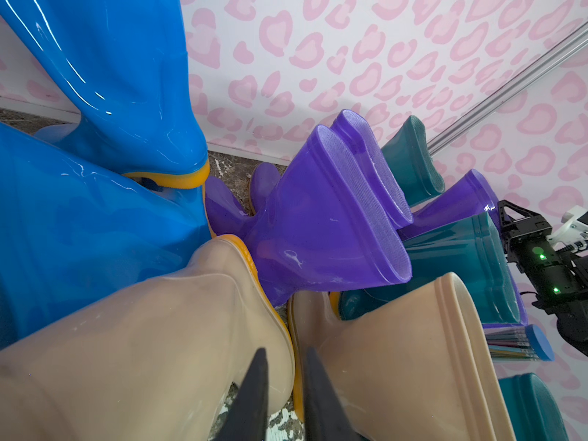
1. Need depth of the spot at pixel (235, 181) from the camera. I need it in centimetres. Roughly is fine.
52
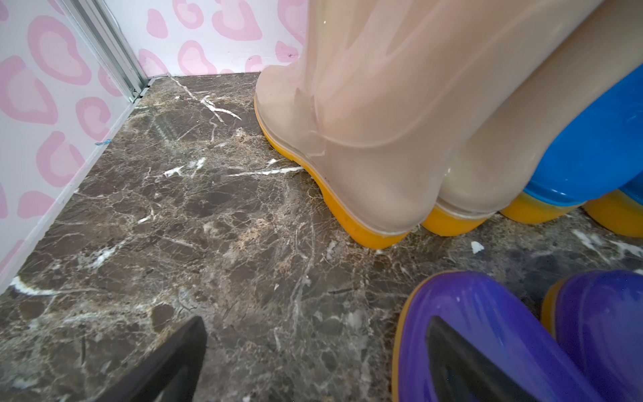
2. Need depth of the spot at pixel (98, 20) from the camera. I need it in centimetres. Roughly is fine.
31
